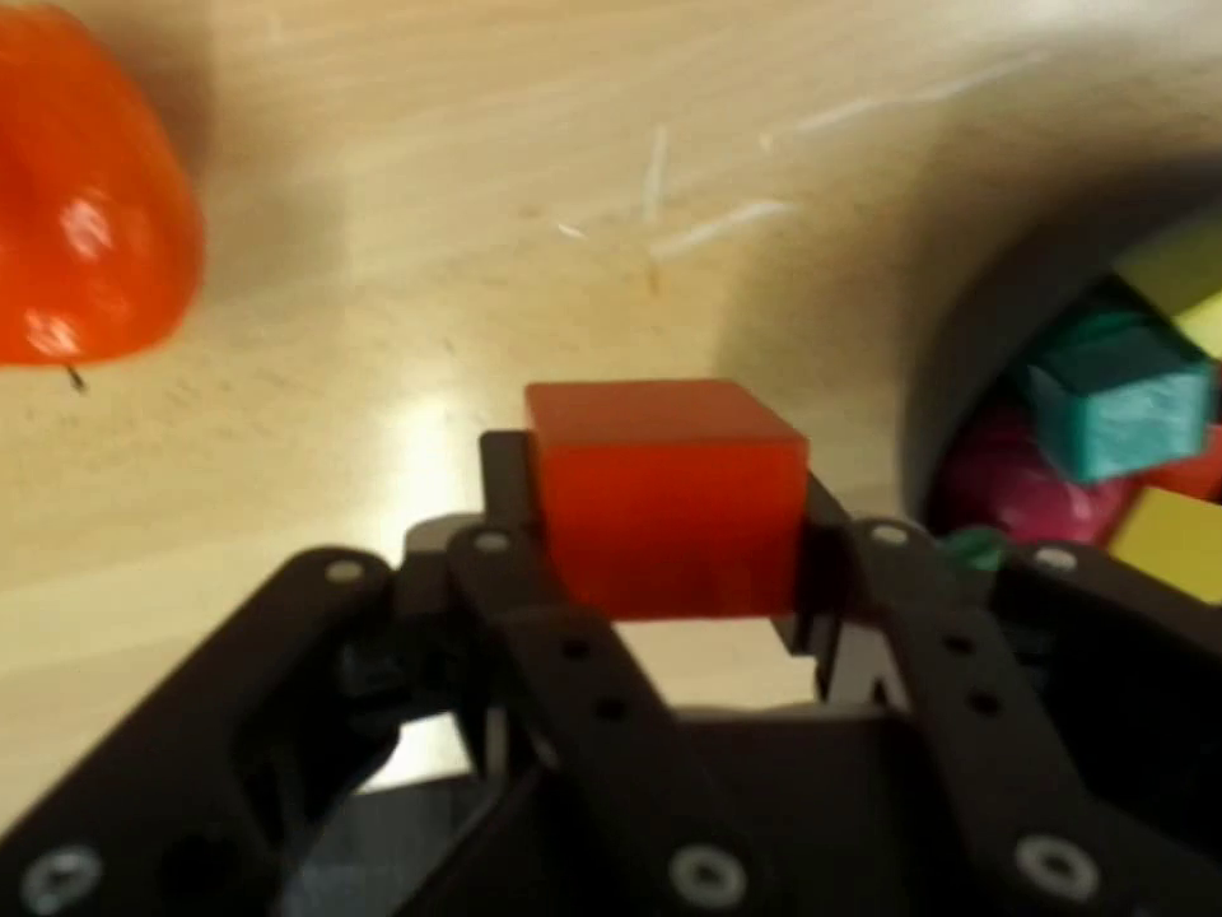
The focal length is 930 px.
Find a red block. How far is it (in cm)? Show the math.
Pixel: (672, 510)
Opposite edges: (534, 503), (806, 496)
Size in the image = √((806 − 534)² + (503 − 496)²) = 272 px
Actual size ≈ 4.0 cm
Distance from the camera = focal length × actual size / size in the image = 930 × 4.0 / 272 = 13.7 cm
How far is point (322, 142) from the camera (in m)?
0.26
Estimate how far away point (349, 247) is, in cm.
27.5
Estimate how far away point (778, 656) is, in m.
0.40
